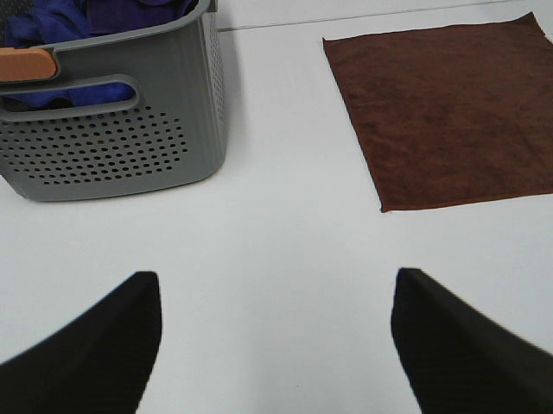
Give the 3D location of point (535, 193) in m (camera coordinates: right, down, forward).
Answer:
(0.276, 0.006, 0.456)

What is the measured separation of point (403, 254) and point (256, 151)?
207 mm

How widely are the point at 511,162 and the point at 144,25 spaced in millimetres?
452

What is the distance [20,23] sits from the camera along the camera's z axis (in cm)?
49.7

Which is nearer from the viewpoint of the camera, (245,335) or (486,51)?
(245,335)

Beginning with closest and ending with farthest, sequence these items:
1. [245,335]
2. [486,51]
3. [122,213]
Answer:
[245,335] < [122,213] < [486,51]

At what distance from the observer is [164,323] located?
379 mm

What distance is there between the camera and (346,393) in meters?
0.34

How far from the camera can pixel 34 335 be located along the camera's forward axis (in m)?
0.38

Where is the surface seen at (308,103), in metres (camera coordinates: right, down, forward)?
(0.044, -0.112, 0.567)

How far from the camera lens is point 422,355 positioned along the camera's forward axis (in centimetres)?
10.2

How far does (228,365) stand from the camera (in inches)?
13.91

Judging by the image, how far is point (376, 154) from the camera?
501mm

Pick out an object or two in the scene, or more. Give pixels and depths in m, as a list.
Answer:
- orange grip (26, 62): 0.313 m
- purple cloth (117, 15): 0.497 m

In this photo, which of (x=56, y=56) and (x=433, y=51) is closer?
(x=56, y=56)

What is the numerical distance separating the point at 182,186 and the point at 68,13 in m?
0.24

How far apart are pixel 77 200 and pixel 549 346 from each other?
1.556 ft

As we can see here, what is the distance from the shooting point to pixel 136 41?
0.32m
